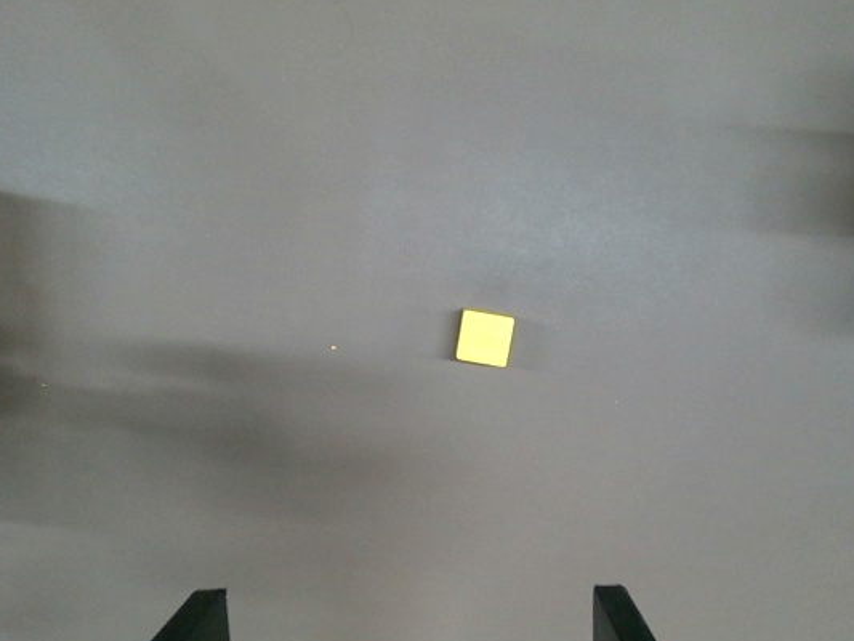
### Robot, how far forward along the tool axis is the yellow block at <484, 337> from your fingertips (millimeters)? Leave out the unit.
446

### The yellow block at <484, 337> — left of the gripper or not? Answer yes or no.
no

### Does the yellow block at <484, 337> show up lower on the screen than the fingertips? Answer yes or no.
no

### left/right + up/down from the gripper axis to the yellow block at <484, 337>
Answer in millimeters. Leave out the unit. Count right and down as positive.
(46, -43)

